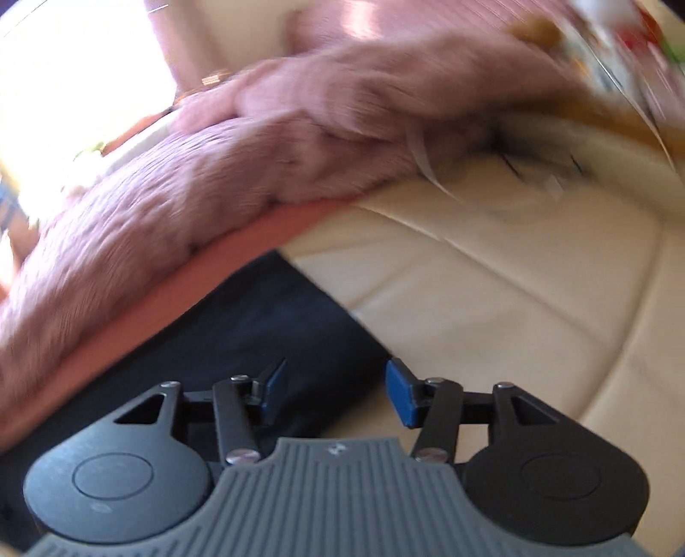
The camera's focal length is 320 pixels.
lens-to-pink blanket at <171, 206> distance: 36.0cm
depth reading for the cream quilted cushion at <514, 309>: 19.6cm
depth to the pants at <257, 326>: 25.1cm
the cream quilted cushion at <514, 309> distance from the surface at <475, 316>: 2.9cm
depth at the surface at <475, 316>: 20.3cm
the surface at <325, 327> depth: 22.3cm
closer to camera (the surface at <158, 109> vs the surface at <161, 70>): the surface at <161, 70>
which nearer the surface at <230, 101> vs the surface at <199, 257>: the surface at <199, 257>
